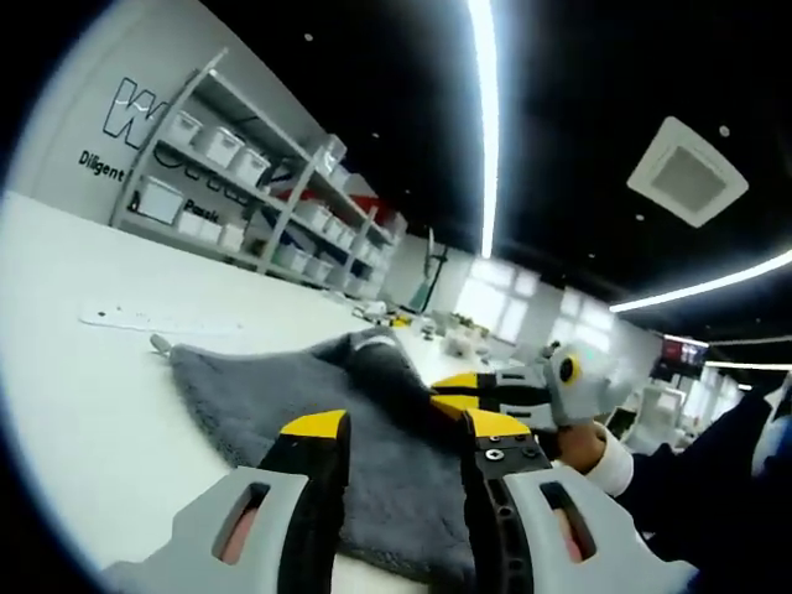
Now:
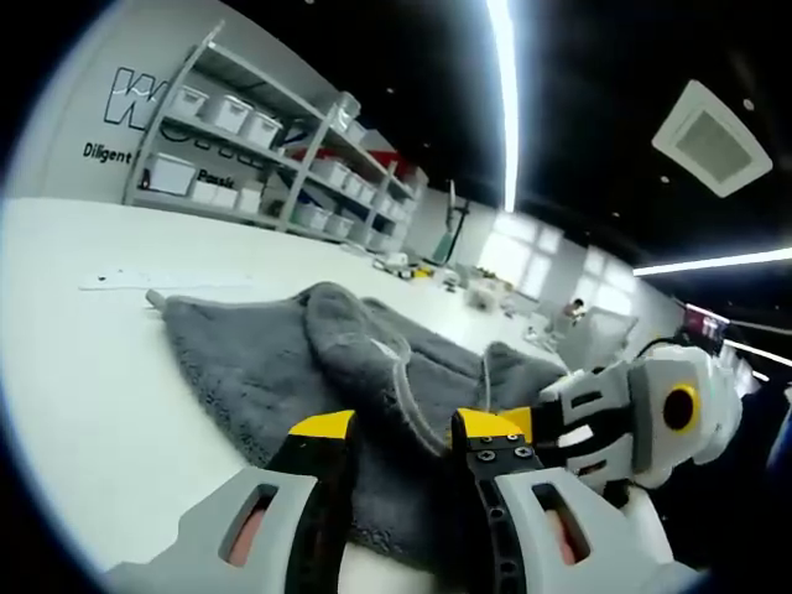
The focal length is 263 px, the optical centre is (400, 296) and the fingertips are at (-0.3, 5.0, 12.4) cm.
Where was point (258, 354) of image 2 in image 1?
[266, 407]
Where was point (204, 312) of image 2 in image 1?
[211, 363]
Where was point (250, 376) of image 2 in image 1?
[263, 428]
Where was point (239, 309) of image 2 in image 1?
[242, 362]
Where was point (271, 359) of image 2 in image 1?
[279, 411]
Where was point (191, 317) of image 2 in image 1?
[199, 367]
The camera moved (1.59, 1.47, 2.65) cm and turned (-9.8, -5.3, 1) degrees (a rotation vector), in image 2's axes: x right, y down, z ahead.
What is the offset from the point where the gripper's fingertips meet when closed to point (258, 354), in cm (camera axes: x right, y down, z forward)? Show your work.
Same point in image 1: (266, 407)
Lens distortion: too large to triangulate
Estimated depth ≈ 17.3 cm
Right of the camera ≈ -10.7 cm
Down from the camera ≈ 4.4 cm
Offset = (right, down, depth) - fingertips = (-10.7, 4.4, 17.3) - (-0.3, 5.0, 12.4) = (-10.4, -0.6, 4.9) cm
Would closing now pinch that exact spot? no
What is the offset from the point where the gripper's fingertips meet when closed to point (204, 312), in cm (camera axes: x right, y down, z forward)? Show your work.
Same point in image 1: (211, 363)
Lens distortion: noticeable, but triangulation still works here
Corrected for the turn = (211, 363) rotated by (9.8, 5.3, -1) degrees = (251, 317)
Parallax in x = 251 - 204 = 47 px
Pixels from centre = 251 - 400 = -149 px
Depth = (focal length · move right - pixels from centre · move ahead) / parallax = (263 · 1.59 - (-149) · 2.65) / 47 = (418.17 - (-394.85)) / 47 = 813.02 / 47 = 17.3 cm
Right of the camera ≈ -16.3 cm
Down from the camera ≈ 1.4 cm
Offset = (right, down, depth) - fingertips = (-16.3, 1.4, 17.3) - (-0.3, 5.0, 12.4) = (-16.0, -3.6, 4.9) cm
Would closing now pinch that exact spot? no
